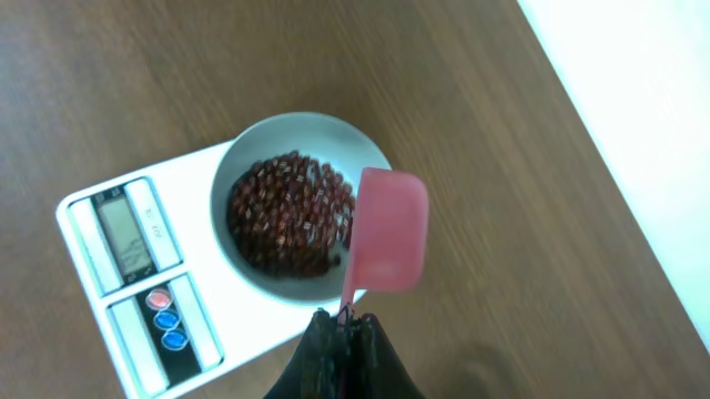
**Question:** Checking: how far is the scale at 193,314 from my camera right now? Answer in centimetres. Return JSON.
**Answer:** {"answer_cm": 24.6}

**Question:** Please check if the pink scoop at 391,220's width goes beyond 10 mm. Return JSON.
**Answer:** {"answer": true}

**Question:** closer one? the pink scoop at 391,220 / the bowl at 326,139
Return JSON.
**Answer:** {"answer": "pink scoop"}

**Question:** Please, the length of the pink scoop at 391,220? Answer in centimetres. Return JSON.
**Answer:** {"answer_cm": 3.8}

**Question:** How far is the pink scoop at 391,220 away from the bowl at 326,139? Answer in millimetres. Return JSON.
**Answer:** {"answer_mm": 152}

